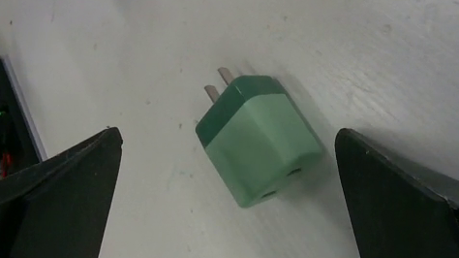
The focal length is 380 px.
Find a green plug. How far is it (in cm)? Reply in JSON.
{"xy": [259, 144], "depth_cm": 15.3}
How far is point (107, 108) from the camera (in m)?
0.292
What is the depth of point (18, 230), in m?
0.079
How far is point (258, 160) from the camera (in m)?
0.153
